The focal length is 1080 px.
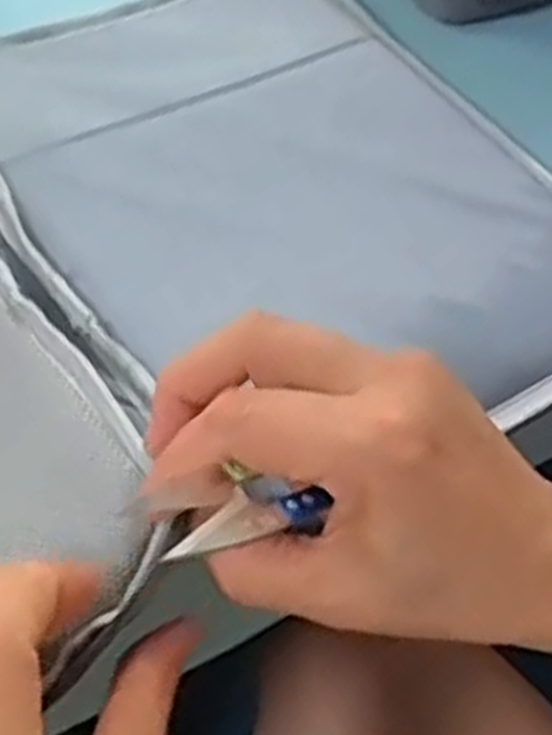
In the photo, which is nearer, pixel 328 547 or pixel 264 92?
pixel 328 547

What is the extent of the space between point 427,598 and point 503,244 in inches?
7.24

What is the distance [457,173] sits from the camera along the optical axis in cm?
45.8

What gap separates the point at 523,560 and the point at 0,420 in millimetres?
171

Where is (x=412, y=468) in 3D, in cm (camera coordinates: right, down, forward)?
(3.6, 2.6, 28.6)

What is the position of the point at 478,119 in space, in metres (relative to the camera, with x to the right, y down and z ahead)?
(0.092, -0.113, 0.478)

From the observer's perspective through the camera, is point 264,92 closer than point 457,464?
No

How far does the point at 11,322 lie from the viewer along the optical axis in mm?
377

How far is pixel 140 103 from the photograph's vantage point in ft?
1.514

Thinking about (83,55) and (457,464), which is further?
(83,55)

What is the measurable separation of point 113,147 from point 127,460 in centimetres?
16.2

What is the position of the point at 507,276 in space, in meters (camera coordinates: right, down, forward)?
(0.093, -0.037, 0.427)

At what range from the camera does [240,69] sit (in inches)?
18.83

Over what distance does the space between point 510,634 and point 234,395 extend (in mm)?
104

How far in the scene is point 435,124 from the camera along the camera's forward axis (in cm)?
47.4

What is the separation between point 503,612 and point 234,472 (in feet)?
0.282

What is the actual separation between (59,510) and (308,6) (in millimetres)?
295

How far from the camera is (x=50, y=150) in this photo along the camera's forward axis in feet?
1.426

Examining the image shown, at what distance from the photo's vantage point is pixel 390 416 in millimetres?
285

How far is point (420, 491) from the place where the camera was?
28.9cm

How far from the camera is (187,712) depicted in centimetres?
66.5
